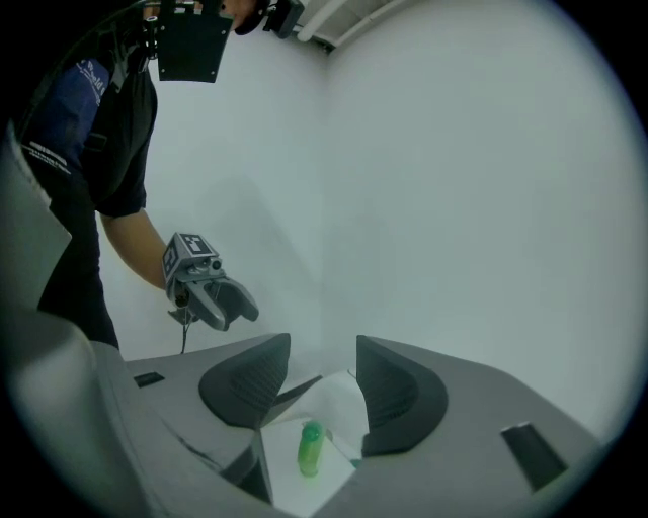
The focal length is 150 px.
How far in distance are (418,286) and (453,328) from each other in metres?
0.22

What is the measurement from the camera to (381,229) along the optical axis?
692mm

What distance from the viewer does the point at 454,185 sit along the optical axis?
43.9 cm

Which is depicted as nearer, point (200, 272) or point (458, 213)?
point (200, 272)

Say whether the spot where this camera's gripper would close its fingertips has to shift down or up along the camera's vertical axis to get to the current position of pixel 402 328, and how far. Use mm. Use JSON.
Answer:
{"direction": "down", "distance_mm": 269}

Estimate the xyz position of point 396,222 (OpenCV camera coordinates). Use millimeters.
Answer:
(318, -159, 634)

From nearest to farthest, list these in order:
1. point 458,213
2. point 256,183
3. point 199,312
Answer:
point 199,312 → point 458,213 → point 256,183

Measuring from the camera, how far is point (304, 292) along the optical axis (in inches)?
37.08

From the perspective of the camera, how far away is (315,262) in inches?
38.57

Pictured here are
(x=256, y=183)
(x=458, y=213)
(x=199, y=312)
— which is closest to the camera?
(x=199, y=312)

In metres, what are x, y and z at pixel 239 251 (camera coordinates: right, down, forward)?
(-0.421, -0.032, 0.697)

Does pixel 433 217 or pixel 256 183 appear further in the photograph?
pixel 256 183

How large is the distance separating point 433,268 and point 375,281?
282 mm

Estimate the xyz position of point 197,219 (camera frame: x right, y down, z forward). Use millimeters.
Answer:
(-574, -176, 565)

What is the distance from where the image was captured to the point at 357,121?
75.6cm

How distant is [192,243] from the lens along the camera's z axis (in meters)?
0.23

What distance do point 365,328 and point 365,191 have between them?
0.73 m

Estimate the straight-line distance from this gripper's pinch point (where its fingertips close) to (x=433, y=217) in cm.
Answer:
63.0

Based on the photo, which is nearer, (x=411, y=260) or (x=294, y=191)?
(x=411, y=260)

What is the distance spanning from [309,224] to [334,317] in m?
0.62

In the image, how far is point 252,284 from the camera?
2.432 ft

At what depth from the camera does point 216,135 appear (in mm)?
554

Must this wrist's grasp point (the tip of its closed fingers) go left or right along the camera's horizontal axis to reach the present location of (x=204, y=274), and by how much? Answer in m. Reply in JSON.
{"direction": "left", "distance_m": 0.204}

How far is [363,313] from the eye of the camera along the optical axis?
779 millimetres

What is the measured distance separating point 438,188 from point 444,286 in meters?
0.38

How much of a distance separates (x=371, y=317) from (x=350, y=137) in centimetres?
106.5

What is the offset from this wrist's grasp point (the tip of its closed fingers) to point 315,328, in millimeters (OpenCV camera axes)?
(-58, 436, 896)
